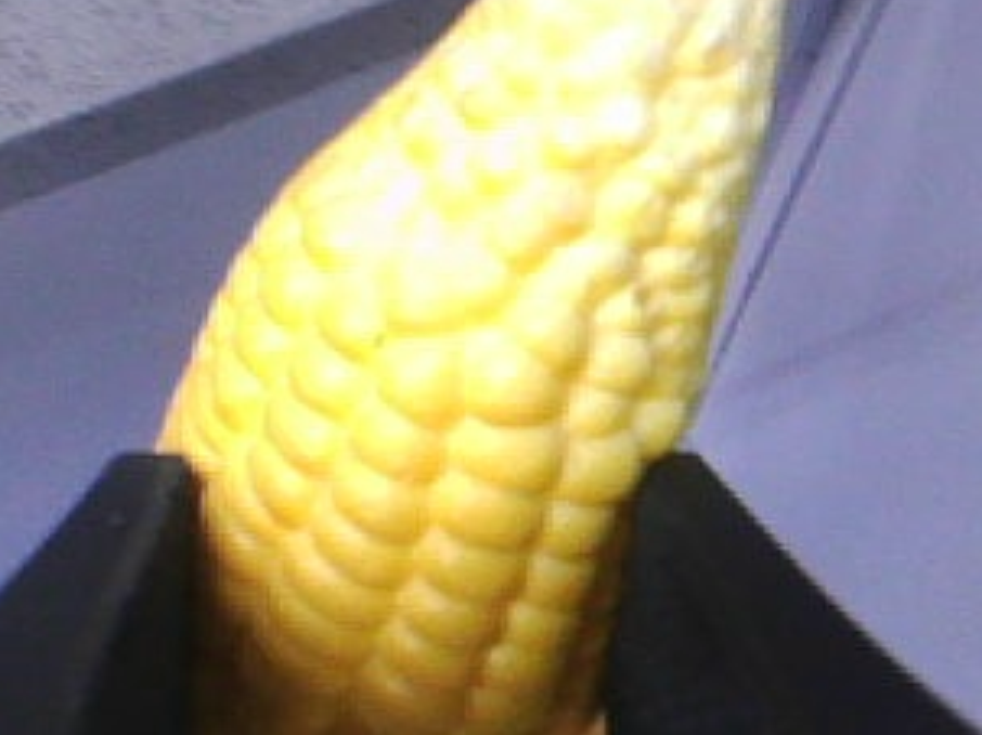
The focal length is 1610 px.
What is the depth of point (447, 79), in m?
0.11
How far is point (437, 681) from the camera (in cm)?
10.9
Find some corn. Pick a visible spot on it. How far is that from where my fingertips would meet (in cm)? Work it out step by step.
Where the fingertips would meet: at (412, 575), depth: about 12.0 cm
Corn: at (453, 349), depth: about 10.4 cm
Ahead = object depth - fingertip depth = 10.4 - 12.0 = -1.6 cm
Right of the fingertips: about 0.3 cm
Down from the fingertips: about -1.9 cm
Straight-line distance = sqrt(ahead^2 + right^2 + down^2) = sqrt((-1.6)^2 + 0.3^2 + (-1.9)^2) = 2.5 cm
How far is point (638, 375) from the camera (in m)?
0.11
